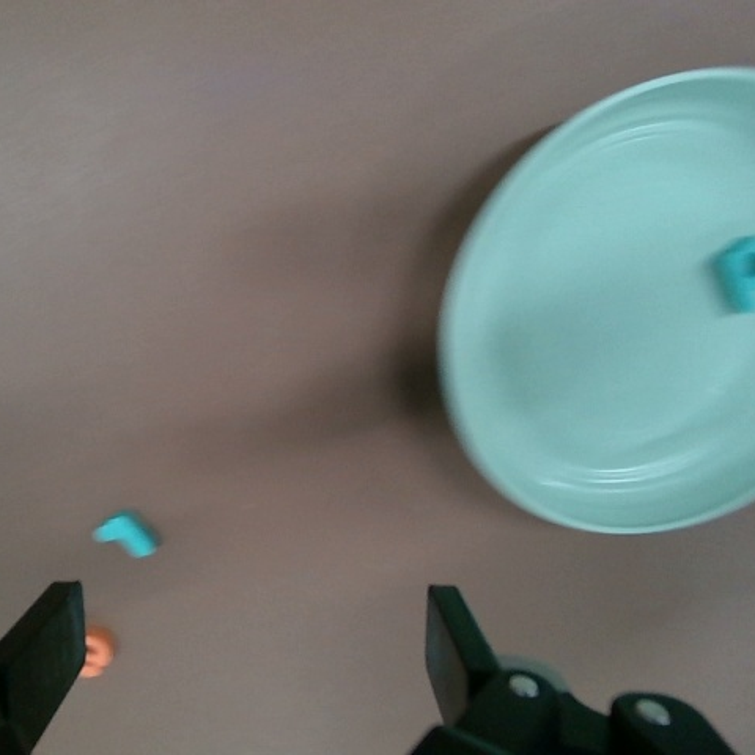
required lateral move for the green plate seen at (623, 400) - right
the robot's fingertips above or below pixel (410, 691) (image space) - above
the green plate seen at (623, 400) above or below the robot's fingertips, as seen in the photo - above
